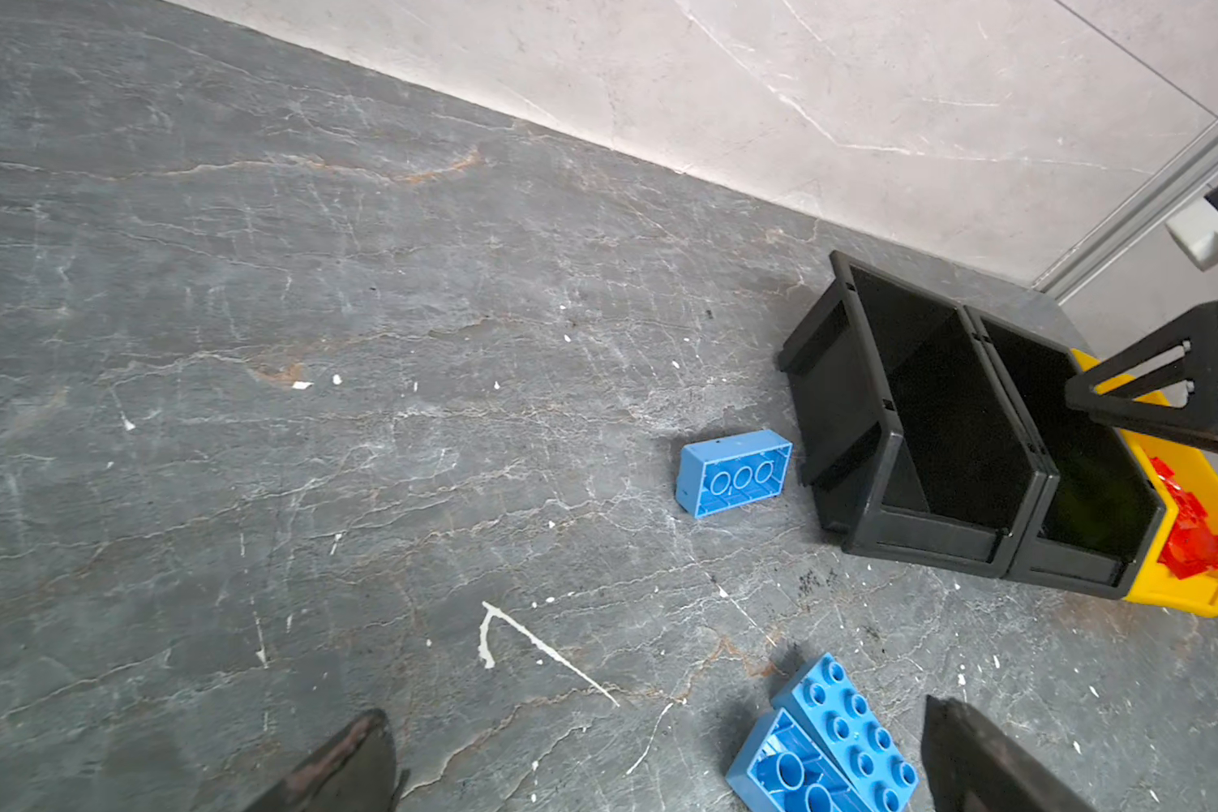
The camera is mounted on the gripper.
> To grasp the blue lego seen at (731, 470), what opening width is needed?
3.9 centimetres
> I want to know how far the blue lego seen at (731, 470) is from the camera.
29.4 centimetres
> whats closer to the camera the blue brick seen at (801, 798) or the yellow bin seen at (1201, 595)
the blue brick
> Distance of the black bin seen at (931, 477) from the lens?
38.9 centimetres
